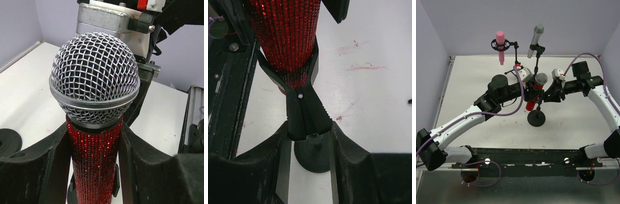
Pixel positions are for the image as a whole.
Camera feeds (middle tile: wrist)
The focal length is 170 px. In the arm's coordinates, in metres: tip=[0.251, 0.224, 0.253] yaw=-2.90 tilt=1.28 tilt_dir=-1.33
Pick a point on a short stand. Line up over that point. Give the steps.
Short stand: pixel (313, 161)
Going straight down, the gripper lands at: (311, 125)
Gap right in the image ≈ -0.008 m
Gap up in the image ≈ -0.016 m
Image right, in the arm's axes = (cos(yaw), sin(yaw)) = (cos(-2.90), sin(-2.90)) = (-0.971, -0.239)
Image up, in the arm's axes = (-sin(yaw), cos(yaw)) = (0.239, -0.971)
Move = gap right * image right + gap up * image up = -0.008 * (-0.971, -0.239) + (-0.016) * (0.239, -0.971) = (0.004, 0.017) m
New position = tip + move = (0.251, 0.224) + (0.004, 0.017) = (0.255, 0.241) m
Length of the move = sqrt(0.004^2 + 0.017^2) = 0.017 m
Lined up before moving (within 0.02 m)? 0.017 < 0.02, so yes
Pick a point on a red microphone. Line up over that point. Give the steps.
Red microphone: pixel (287, 34)
Going straight down, the gripper lands at: (311, 125)
Gap right in the image ≈ -0.010 m
Gap up in the image ≈ 0.031 m
Image right, in the arm's axes = (cos(yaw), sin(yaw)) = (cos(-2.90), sin(-2.90)) = (-0.971, -0.239)
Image up, in the arm's axes = (-sin(yaw), cos(yaw)) = (0.239, -0.971)
Move = gap right * image right + gap up * image up = -0.010 * (-0.971, -0.239) + 0.031 * (0.239, -0.971) = (0.017, -0.028) m
New position = tip + move = (0.251, 0.224) + (0.017, -0.028) = (0.268, 0.196) m
Length of the move = sqrt(0.017^2 + (-0.028)^2) = 0.033 m
Lined up before moving (within 0.02 m)? 0.033 >= 0.02, so no
